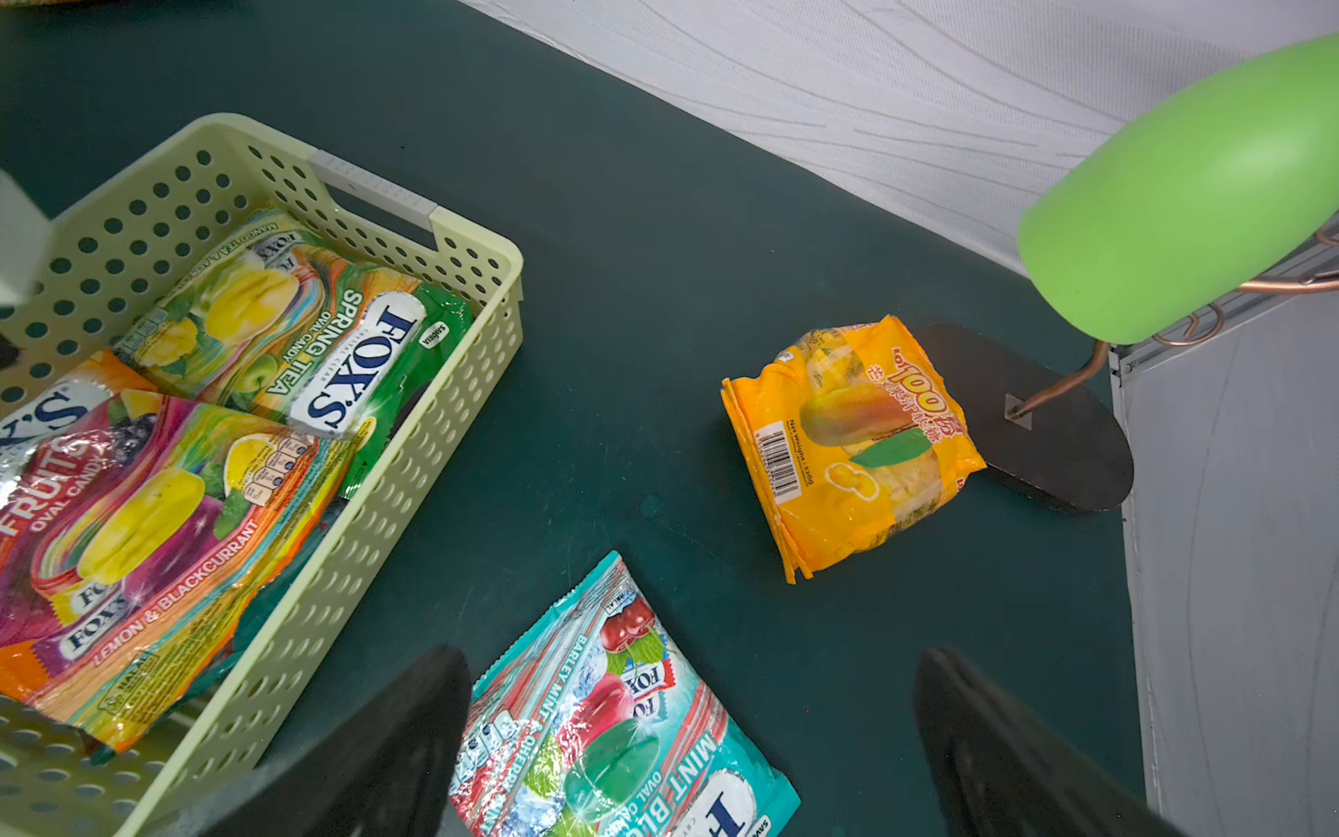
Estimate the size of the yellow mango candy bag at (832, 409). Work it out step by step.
Real size ≈ 14.5 cm
Endpoints: (799, 339), (893, 533)
Apparent size = √((893 − 799)² + (533 − 339)²) = 216 px
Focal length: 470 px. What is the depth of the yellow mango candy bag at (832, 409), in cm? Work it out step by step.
Depth = focal length × real size / apparent size = 470 × 14.5 / 216 = 31.6 cm
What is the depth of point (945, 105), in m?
0.433
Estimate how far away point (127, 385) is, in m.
0.246
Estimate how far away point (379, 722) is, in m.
0.074
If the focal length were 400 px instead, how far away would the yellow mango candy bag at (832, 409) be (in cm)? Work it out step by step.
Depth = focal length × real size / apparent size = 400 × 14.5 / 216 = 26.9 cm
